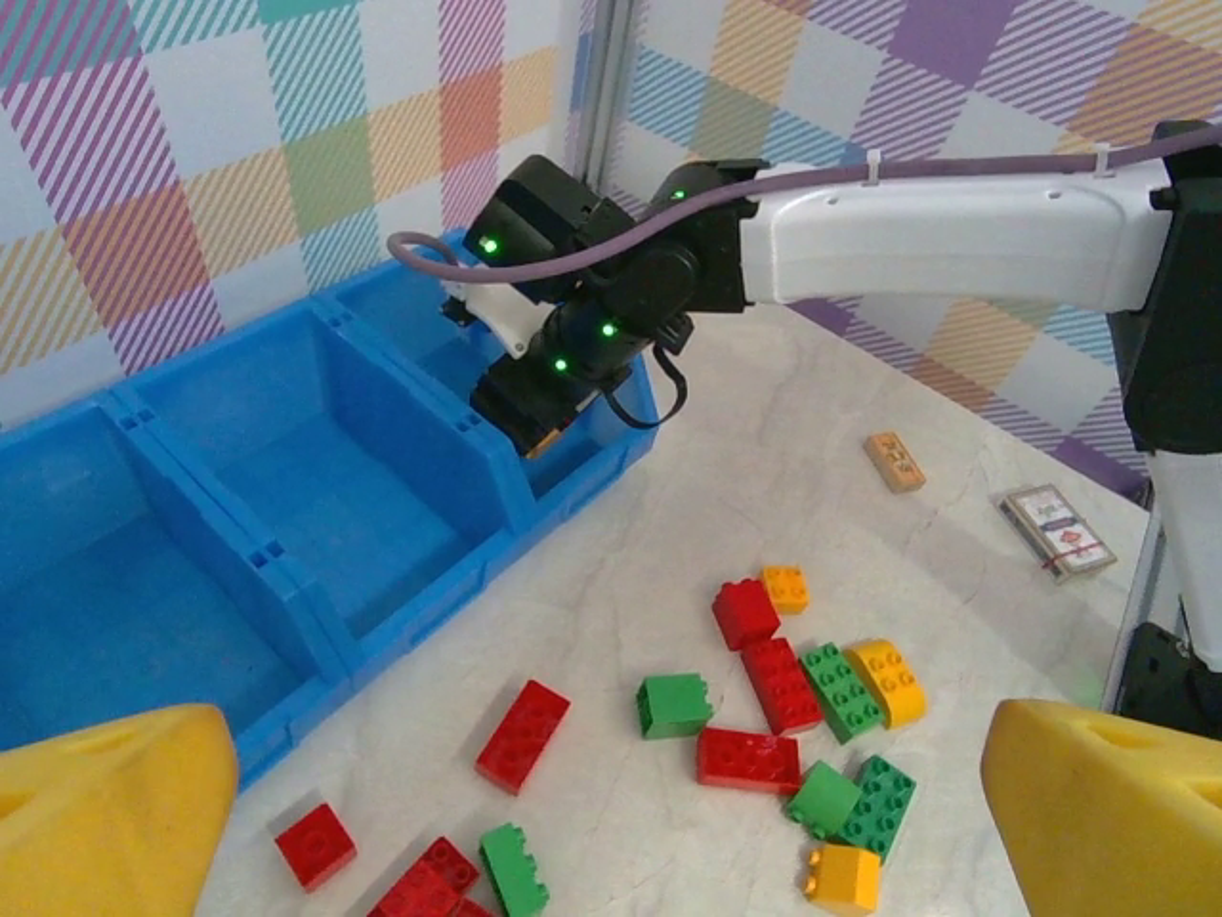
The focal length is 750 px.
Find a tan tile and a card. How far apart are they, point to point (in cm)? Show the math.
Tan tile: at (892, 461), depth ≈ 68.9 cm
Card: at (1056, 528), depth ≈ 66.3 cm
Difference in the image plane ≈ 15.0 cm
Depth difference = 68.9 − 66.3 = 2.6 cm
Straight-line distance = √(difference in the image plane² + depth difference²) = √(15.0² + 2.6²) = 15.2 cm
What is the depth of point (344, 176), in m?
0.660
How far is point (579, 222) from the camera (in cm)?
41.9
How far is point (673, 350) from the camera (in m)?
0.430
